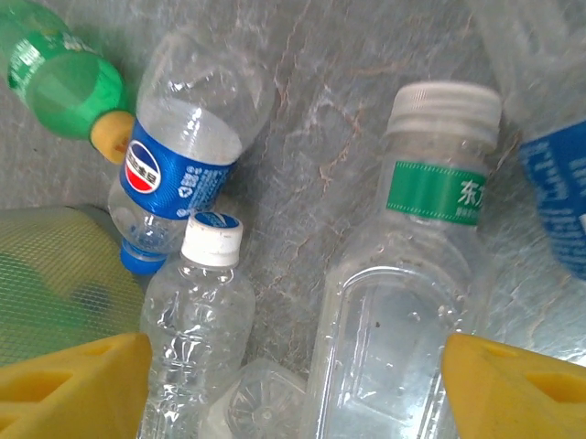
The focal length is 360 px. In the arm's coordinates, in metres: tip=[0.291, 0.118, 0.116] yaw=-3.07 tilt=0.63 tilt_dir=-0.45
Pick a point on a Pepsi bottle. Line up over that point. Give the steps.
Pepsi bottle: pixel (174, 155)
Going straight down, the gripper lands at: (406, 260)
Gap right in the image ≈ -0.096 m
Gap up in the image ≈ 0.052 m
Image right, in the arm's axes = (cos(yaw), sin(yaw)) = (cos(-3.07), sin(-3.07)) = (-0.997, -0.072)
Image up, in the arm's axes = (-sin(yaw), cos(yaw)) = (0.072, -0.997)
Move = gap right * image right + gap up * image up = -0.096 * (-0.997, -0.072) + 0.052 * (0.072, -0.997) = (0.099, -0.045) m
Goal = tip + move = (0.291, 0.118) + (0.099, -0.045) = (0.390, 0.073) m
Distance to move = sqrt(0.099^2 + (-0.045)^2) = 0.109 m
Lined up to begin with (within 0.02 m)? 0.109 >= 0.02, so no
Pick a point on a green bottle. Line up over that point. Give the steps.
Green bottle: pixel (64, 83)
Going straight down, the gripper lands at: (406, 260)
Gap right in the image ≈ -0.199 m
Gap up in the image ≈ 0.097 m
Image right, in the arm's axes = (cos(yaw), sin(yaw)) = (cos(-3.07), sin(-3.07)) = (-0.997, -0.072)
Image up, in the arm's axes = (-sin(yaw), cos(yaw)) = (0.072, -0.997)
Move = gap right * image right + gap up * image up = -0.199 * (-0.997, -0.072) + 0.097 * (0.072, -0.997) = (0.205, -0.082) m
Goal = tip + move = (0.291, 0.118) + (0.205, -0.082) = (0.496, 0.036) m
Distance to move = sqrt(0.205^2 + (-0.082)^2) = 0.221 m
Lined up to begin with (within 0.02 m)? 0.221 >= 0.02, so no
